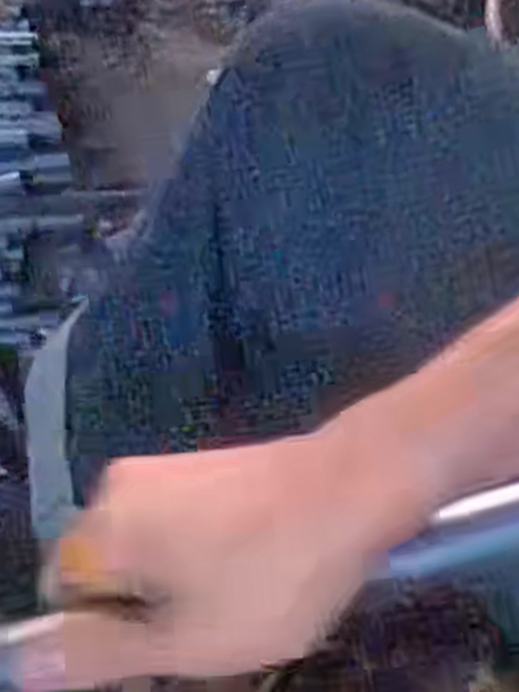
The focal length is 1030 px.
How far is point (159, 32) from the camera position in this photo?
4.144 ft

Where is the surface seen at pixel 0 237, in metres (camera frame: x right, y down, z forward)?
(-0.236, -0.100, 0.921)

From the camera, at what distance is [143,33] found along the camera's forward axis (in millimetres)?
1248

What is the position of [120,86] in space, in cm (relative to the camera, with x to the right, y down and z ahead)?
(-16.5, -30.7, 121.0)

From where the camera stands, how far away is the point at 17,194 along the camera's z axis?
0.933 m

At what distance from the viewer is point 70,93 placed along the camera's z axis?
1149mm

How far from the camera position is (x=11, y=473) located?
0.745 metres

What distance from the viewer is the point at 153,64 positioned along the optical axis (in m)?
1.240

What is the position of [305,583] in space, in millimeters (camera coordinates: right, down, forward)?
(13, 71, 313)

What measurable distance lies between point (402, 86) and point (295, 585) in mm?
840

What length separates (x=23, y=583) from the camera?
2.297ft

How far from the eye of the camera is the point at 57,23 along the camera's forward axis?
117.2 cm

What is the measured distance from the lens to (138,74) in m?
1.232
